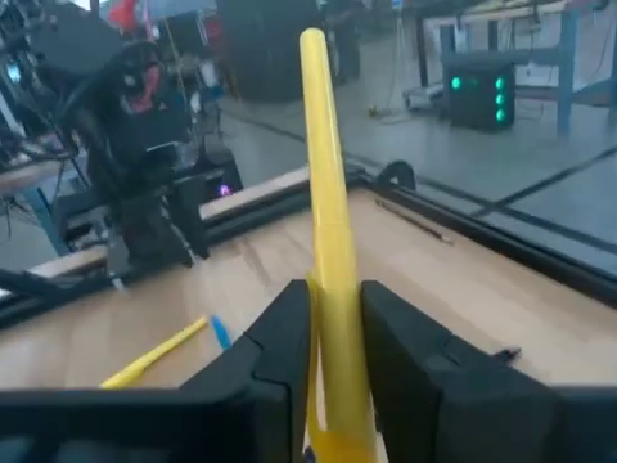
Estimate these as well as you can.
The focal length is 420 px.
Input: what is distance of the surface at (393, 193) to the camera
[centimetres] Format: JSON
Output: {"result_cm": 67.0}
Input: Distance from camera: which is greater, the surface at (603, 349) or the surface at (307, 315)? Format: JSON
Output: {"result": "surface at (603, 349)"}
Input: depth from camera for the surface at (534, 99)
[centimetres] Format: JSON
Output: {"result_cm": 340.4}
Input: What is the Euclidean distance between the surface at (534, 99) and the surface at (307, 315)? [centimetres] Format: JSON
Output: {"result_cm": 396.4}
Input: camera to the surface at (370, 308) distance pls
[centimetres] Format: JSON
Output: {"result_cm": 8.9}
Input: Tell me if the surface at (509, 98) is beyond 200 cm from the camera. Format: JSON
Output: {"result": true}
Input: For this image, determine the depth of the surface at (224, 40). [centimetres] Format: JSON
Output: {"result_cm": 406.1}
